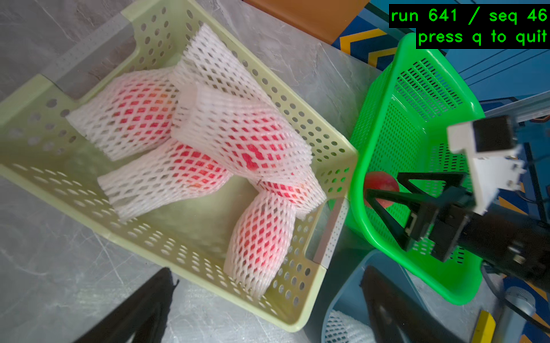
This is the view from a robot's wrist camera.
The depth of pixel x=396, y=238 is twenty-four centimetres.
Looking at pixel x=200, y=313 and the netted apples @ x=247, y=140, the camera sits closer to the netted apples @ x=247, y=140.
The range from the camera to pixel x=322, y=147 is twenty-eight centimetres.
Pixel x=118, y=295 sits twenty centimetres from the camera.
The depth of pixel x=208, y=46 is eighteen centimetres.
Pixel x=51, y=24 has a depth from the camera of twenty-two centimetres.
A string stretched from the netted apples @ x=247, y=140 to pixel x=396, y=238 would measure twenty-three centimetres.
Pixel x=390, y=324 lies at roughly eight centimetres from the camera.
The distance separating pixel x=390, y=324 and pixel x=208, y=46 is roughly twenty-three centimetres.
